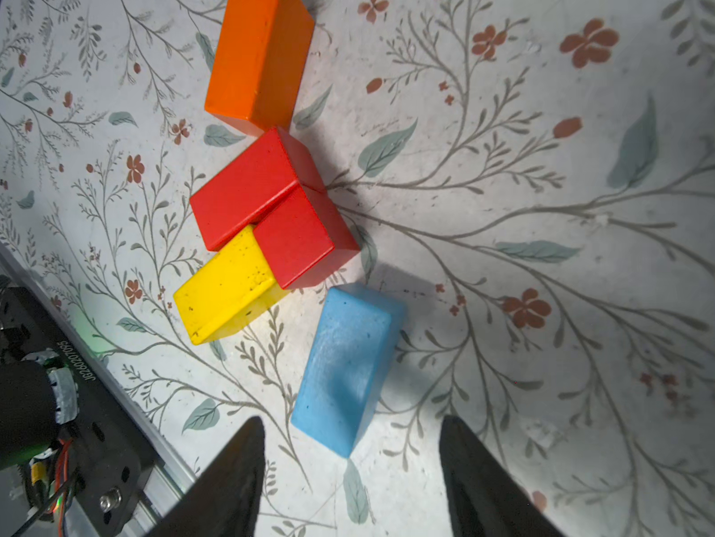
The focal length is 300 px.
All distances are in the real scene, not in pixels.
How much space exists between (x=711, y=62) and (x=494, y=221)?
0.266ft

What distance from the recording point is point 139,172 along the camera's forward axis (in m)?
0.20

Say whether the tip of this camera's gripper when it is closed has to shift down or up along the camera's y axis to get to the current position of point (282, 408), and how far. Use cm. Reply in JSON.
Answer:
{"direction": "down", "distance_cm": 2.0}

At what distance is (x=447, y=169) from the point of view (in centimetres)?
13.0

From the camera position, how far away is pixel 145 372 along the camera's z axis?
19.8 centimetres

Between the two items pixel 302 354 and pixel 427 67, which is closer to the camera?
pixel 427 67

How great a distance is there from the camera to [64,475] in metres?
0.21

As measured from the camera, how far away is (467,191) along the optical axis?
127 millimetres

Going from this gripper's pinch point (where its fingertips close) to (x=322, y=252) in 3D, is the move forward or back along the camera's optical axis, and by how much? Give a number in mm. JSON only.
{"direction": "forward", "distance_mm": 23}

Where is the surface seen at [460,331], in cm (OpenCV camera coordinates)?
(4.4, 2.5, 12.9)

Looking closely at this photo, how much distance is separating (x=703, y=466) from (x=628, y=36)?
140 mm

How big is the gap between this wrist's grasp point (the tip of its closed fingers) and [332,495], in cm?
7.9

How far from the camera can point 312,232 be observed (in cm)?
12.1

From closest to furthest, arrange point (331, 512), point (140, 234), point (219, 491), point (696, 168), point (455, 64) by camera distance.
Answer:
1. point (219, 491)
2. point (696, 168)
3. point (455, 64)
4. point (331, 512)
5. point (140, 234)

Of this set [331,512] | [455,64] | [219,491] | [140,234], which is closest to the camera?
[219,491]

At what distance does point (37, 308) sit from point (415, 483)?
0.30 meters

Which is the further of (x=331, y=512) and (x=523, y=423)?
(x=331, y=512)

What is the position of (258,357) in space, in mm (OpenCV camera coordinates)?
(-54, 45, 166)

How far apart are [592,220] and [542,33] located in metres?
0.07

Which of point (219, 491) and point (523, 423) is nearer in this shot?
point (219, 491)

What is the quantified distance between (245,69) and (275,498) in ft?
0.65

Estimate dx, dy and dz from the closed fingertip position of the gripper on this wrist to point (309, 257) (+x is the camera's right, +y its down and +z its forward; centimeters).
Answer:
(-2.0, -5.3, 2.5)

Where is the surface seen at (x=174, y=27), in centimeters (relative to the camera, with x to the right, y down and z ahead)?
(-11.6, -14.3, 18.9)

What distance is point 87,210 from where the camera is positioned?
0.22 m

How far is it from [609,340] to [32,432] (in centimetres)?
31.8

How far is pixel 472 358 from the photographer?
12.7 centimetres

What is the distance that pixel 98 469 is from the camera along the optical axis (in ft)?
0.66
